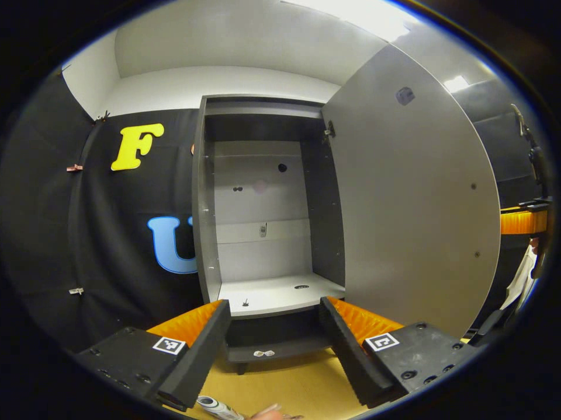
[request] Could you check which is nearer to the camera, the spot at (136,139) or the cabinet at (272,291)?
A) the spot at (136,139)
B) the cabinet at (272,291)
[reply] B)
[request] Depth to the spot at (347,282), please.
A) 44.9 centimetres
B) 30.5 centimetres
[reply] A)
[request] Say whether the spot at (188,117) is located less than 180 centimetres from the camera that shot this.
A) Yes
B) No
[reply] A)
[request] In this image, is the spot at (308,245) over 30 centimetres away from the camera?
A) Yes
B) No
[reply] A)
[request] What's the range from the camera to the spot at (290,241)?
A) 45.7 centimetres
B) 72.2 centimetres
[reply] B)
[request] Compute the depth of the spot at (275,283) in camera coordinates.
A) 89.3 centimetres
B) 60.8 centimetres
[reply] B)
